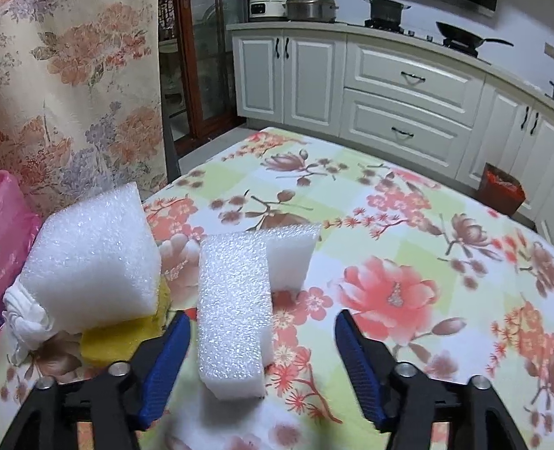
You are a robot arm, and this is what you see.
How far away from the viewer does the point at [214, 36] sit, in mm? 1593 millimetres
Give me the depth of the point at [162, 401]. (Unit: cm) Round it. 7 centimetres
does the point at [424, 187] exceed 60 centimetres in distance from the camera No
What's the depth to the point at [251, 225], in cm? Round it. 23 centimetres
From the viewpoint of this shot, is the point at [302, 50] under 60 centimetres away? No
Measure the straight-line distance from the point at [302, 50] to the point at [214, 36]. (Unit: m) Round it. 0.75 metres
